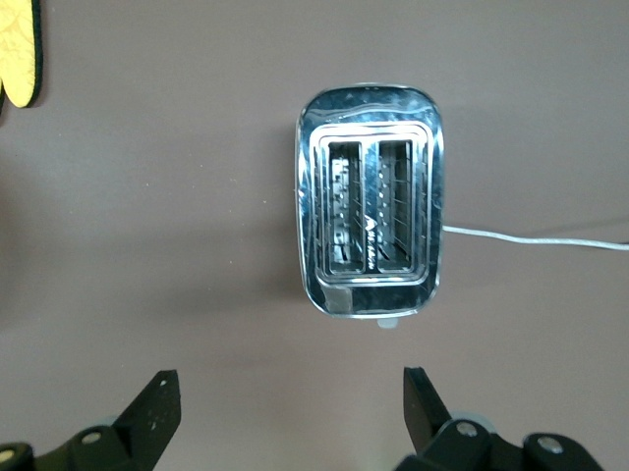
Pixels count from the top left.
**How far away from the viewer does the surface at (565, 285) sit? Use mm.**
Approx. 595 millimetres

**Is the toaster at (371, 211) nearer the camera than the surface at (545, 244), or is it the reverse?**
The toaster at (371, 211)

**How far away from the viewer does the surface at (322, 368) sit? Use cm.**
Approx. 62.6 centimetres

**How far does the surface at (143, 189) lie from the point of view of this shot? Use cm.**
Approx. 58.1 centimetres

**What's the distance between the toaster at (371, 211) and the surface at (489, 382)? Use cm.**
Approx. 41.8 centimetres

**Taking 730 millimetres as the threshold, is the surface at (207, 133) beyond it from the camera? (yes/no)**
No

